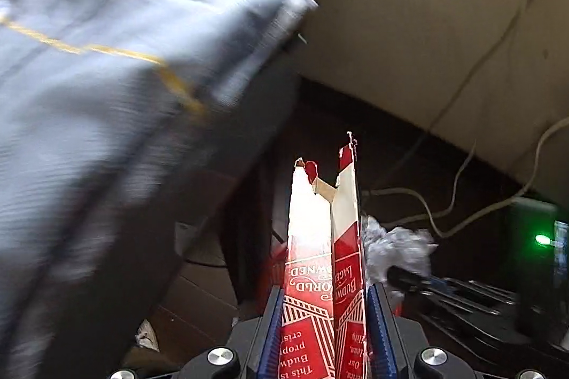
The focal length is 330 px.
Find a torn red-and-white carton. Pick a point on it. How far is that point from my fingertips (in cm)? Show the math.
Where the fingertips would meet: at (328, 298), depth ≈ 13.1 cm
Torn red-and-white carton: at (322, 331), depth ≈ 10.4 cm
Ahead = object depth - fingertip depth = 10.4 - 13.1 = -2.7 cm
Right of the fingertips ≈ -0.2 cm
Down from the fingertips ≈ 0.5 cm
Total distance = sqrt(ahead^2 + right^2 + down^2) = sqrt((-2.7)^2 + (-0.2)^2 + 0.5^2) = 2.8 cm
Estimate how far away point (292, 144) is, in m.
1.116
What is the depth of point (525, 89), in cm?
82.3
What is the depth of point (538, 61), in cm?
73.4
